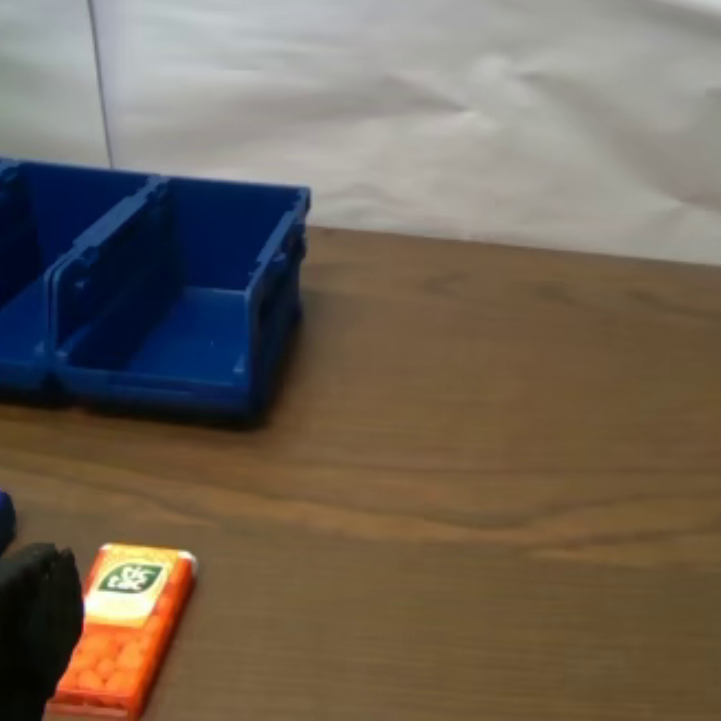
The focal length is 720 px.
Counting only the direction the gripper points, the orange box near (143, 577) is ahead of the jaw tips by 12.1 cm.
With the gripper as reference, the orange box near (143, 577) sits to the left.
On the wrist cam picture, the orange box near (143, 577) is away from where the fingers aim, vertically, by 13.8 cm down.
